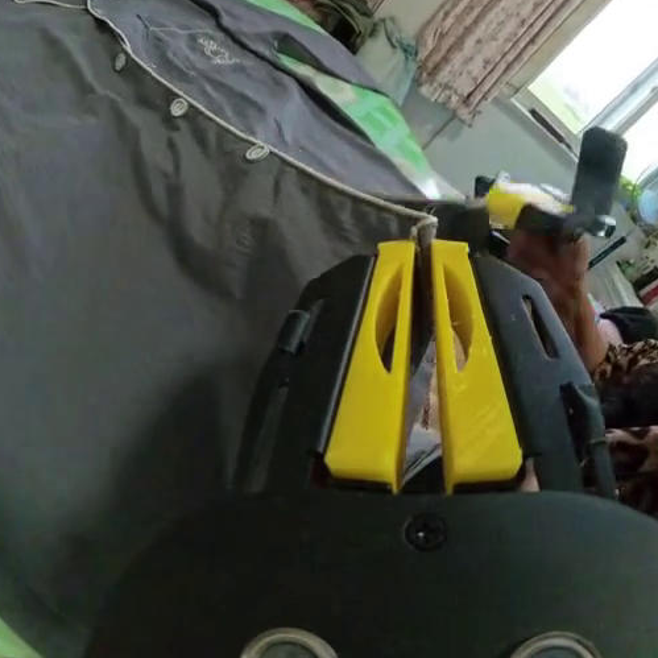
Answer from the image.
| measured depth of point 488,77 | 149.7 centimeters |
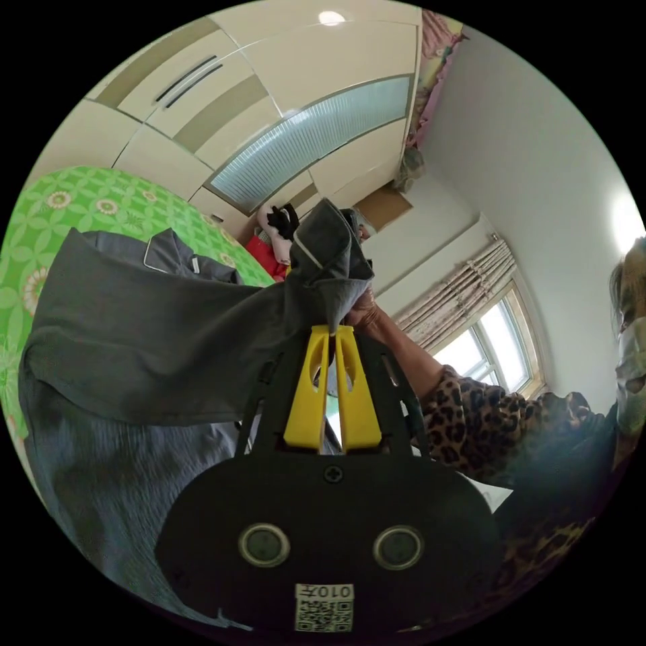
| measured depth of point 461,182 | 171.8 centimeters |
